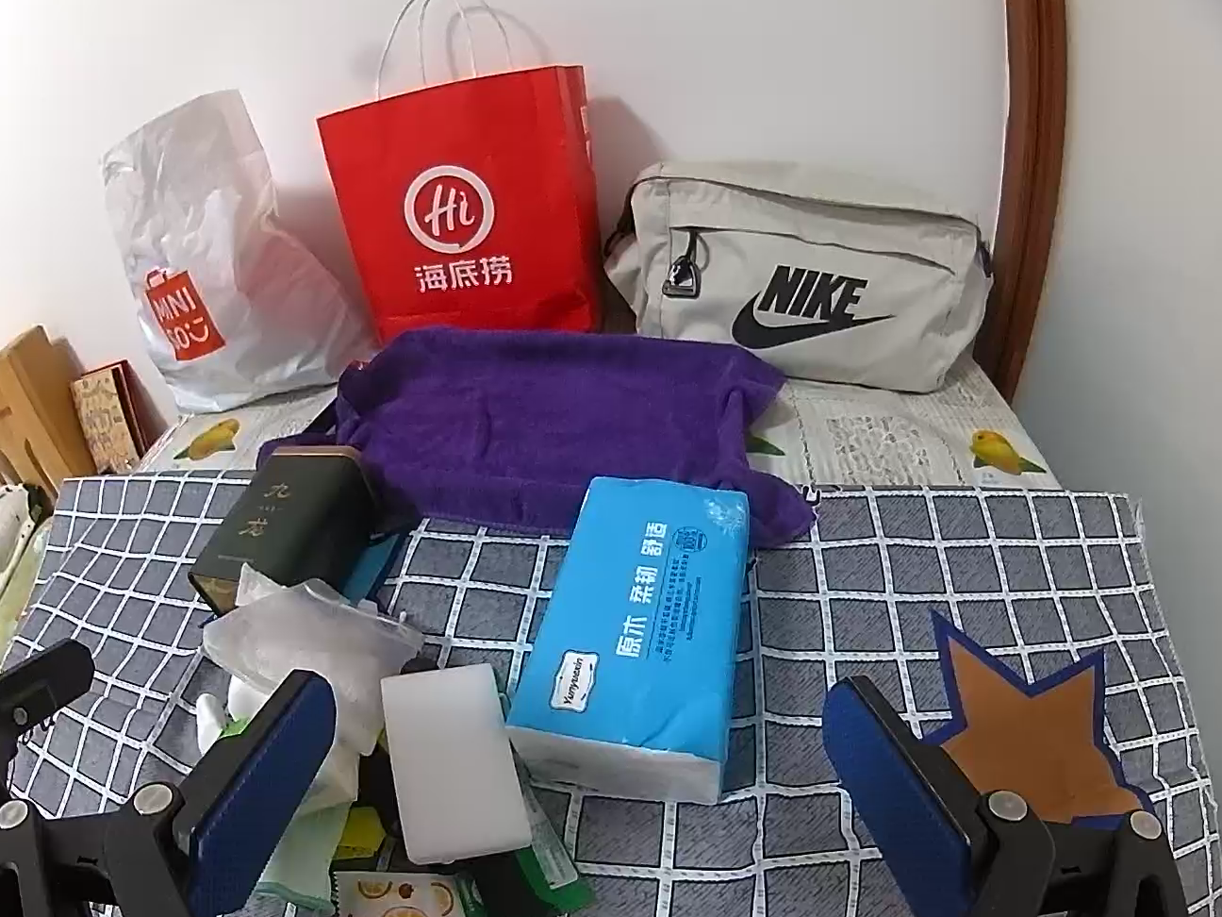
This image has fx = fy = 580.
Query: A robot must reject the incorrect claim about distance to the camera. Which does it reject: the grey Nike pouch is nearer or the blue tissue pack is nearer?
(A) the grey Nike pouch is nearer (B) the blue tissue pack is nearer
Result: (A)
Query: Which piece, right or left, would the blue tissue pack land in if the picture were sliced top to bottom at a point between the grey Nike pouch and the blue tissue pack?
(A) left (B) right
Result: (A)
Query: In the camera's image, would moving the blue tissue pack straight to the right head it toward the grey Nike pouch?
(A) yes (B) no
Result: (A)
Query: By the rule that equal-sized things look smaller with distance, which of two equal-sized objects at these positions would seem largest, the blue tissue pack or the grey Nike pouch?
(A) the blue tissue pack (B) the grey Nike pouch
Result: (A)
Query: Measuring distance in pixels from the image's bottom edge, which of the blue tissue pack or the grey Nike pouch is closer?
(A) the blue tissue pack (B) the grey Nike pouch
Result: (A)
